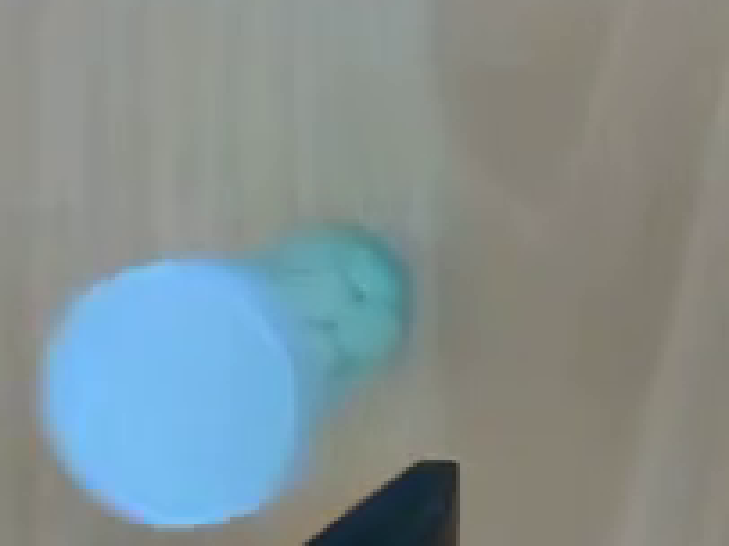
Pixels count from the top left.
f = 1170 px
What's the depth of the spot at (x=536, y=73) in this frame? 16.7 cm
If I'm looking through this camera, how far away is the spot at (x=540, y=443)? 17.4 cm
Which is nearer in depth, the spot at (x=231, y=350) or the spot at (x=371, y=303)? the spot at (x=231, y=350)
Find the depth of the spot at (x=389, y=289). 17.5 cm
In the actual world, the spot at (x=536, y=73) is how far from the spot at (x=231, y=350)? 7.1 cm
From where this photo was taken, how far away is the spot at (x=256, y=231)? 18.1 cm
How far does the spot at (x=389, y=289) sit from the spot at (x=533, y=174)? 2.7 cm
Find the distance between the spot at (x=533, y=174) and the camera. 16.9 cm
